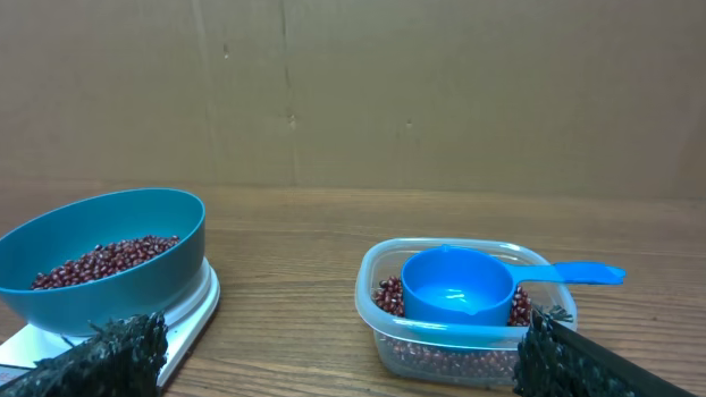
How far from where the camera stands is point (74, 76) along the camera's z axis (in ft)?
2.052

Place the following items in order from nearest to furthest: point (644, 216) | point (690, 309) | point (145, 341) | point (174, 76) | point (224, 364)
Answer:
point (145, 341) < point (224, 364) < point (690, 309) < point (644, 216) < point (174, 76)

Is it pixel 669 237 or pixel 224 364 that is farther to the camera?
pixel 669 237

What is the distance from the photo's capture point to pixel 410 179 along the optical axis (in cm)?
62.7

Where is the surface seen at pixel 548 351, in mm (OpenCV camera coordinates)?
(45, 35, 85)

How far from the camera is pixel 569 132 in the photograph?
1.845ft

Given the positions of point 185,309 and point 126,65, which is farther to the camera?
point 126,65

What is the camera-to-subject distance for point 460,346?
0.795 ft

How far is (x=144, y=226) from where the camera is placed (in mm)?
396

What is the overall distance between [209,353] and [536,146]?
53.4cm

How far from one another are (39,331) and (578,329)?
0.482m

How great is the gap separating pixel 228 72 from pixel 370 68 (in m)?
0.229

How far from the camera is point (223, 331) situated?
13.46 inches

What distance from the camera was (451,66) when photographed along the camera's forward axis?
0.546m

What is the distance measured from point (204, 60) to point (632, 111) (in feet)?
2.155

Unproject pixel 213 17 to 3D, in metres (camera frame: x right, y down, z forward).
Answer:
(-0.214, -0.278, 0.560)

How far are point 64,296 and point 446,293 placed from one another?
0.289m

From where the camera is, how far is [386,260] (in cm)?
34.0

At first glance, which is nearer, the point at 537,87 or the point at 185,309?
the point at 185,309

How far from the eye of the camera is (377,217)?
1.789ft

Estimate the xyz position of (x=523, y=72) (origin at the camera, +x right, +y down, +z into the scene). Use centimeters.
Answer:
(24.8, -18.4, 53.6)

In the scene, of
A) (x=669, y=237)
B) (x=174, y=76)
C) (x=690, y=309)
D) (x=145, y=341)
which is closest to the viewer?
(x=145, y=341)

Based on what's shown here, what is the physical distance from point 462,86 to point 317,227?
0.992 feet
